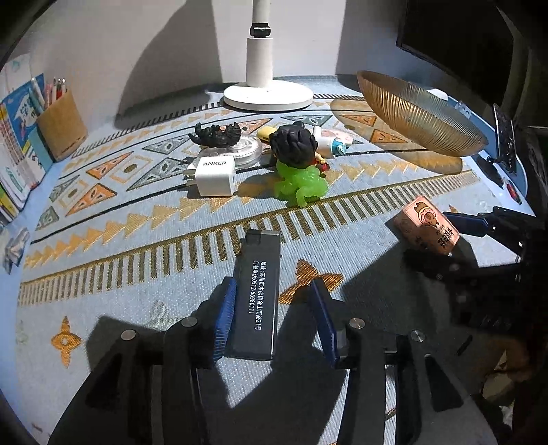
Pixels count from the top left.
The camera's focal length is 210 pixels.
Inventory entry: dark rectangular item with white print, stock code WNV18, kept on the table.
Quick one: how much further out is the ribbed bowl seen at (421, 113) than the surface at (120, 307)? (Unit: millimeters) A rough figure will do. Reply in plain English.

The ribbed bowl seen at (421, 113) sits 68 millimetres further back.

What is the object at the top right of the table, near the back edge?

A golden ribbed bowl.

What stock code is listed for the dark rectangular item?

WNV18

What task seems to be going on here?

Robot grippers seem to be picking up small items from a table.

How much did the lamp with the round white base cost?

Can't tell from the photo.

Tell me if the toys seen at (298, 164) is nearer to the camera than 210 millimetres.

yep

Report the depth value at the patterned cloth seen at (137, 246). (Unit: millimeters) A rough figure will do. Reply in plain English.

The camera is 141 millimetres from the patterned cloth seen at (137, 246).

